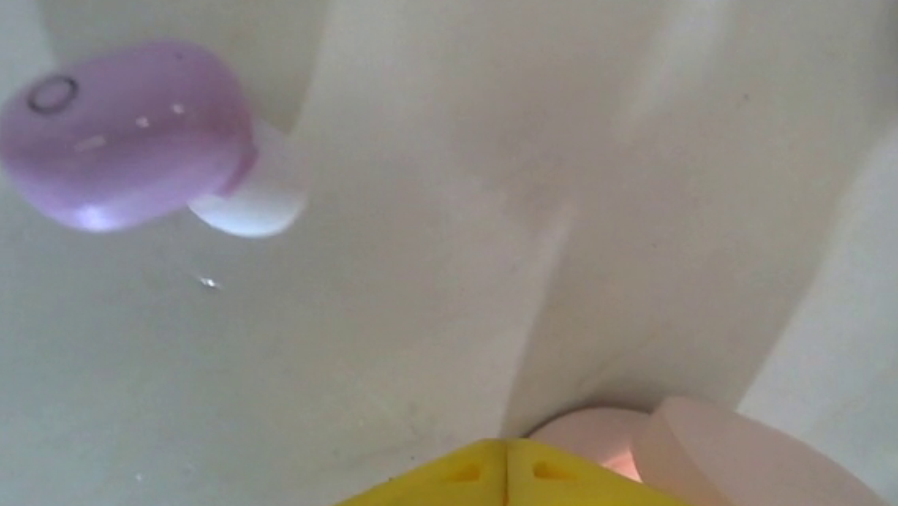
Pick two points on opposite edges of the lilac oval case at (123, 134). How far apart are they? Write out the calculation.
True size ≈ 1.5 cm
Edges: (97, 58), (153, 217)
Apparent size = √((153 − 97)² + (217 − 58)²) = 169 px
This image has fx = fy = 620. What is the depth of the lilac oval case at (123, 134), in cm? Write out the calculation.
Distance from the camera = focal length × true size / apparent size = 620 × 1.5 / 169 = 5.5 cm
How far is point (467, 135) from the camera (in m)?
0.08
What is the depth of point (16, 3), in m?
0.06
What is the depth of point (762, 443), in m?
0.10
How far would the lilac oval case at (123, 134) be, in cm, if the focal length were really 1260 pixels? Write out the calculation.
Distance from the camera = focal length × true size / apparent size = 1260 × 1.5 / 169 = 11.2 cm
